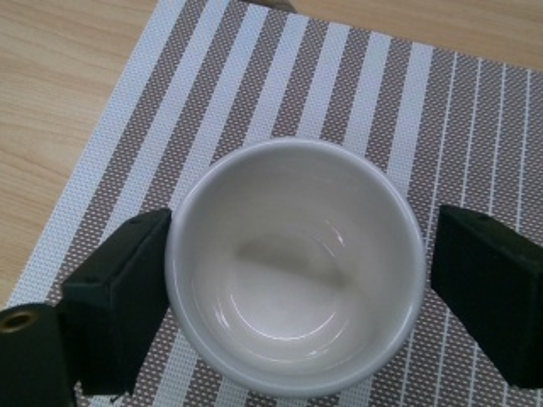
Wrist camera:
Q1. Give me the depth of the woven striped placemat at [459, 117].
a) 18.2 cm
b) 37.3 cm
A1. a

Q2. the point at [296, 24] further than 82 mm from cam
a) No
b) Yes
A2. b

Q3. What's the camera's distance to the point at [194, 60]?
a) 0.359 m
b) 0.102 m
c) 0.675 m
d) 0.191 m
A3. d

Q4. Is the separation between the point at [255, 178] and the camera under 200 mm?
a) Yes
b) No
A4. a

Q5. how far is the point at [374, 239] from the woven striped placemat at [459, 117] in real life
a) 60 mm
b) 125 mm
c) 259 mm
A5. b

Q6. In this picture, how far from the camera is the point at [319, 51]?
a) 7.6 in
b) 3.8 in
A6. a

